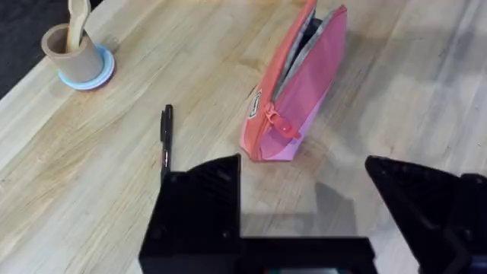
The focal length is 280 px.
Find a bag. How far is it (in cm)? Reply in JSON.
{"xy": [291, 88], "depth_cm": 31.4}
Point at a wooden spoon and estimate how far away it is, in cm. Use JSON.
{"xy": [77, 21], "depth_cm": 35.6}
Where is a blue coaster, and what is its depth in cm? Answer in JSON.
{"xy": [81, 86], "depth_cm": 40.5}
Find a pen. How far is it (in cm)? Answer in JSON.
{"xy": [166, 116], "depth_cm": 39.2}
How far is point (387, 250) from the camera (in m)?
0.333
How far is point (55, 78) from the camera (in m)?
0.428
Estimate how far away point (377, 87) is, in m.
0.412
